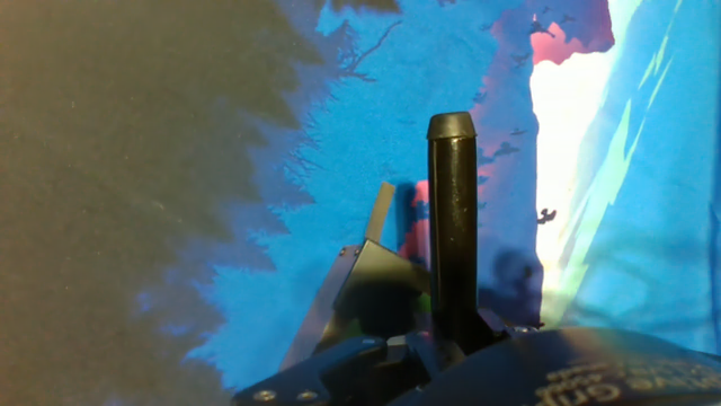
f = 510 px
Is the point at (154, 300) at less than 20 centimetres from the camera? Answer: nope
